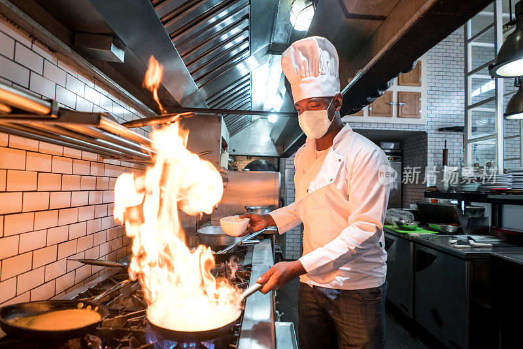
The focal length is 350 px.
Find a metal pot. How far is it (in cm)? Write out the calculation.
Pixel: (216, 236)
Endpoints: (196, 233), (240, 240)
Size in pixels = √((240 - 196)² + (240 - 233)²) = 45 px
Actual size ≈ 26.6 cm
Depth = focal length × actual size / size in pixels = 350 × 26.6 / 45 = 206.9 cm
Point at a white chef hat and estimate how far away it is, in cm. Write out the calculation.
Pixel: (312, 68)
Endpoints: (304, 38), (318, 96)
Size in pixels = √((318 - 304)² + (96 - 38)²) = 60 px
Actual size ≈ 25.3 cm
Depth = focal length × actual size / size in pixels = 350 × 25.3 / 60 = 147.6 cm
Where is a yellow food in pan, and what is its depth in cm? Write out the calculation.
Pixel: (59, 319)
Endpoints: (13, 323), (101, 316)
Size in pixels = √((101 - 13)² + (323 - 316)²) = 88 px
Actual size ≈ 25.7 cm
Depth = focal length × actual size / size in pixels = 350 × 25.7 / 88 = 102.2 cm
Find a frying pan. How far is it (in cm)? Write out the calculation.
Pixel: (202, 332)
Endpoints: (163, 338), (261, 285)
Size in pixels = √((261 - 163)² + (338 - 285)²) = 111 px
Actual size ≈ 30.3 cm
Depth = focal length × actual size / size in pixels = 350 × 30.3 / 111 = 95.5 cm
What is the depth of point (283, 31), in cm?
188.0
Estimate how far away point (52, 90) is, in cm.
120.6
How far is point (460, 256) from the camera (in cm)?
238.6
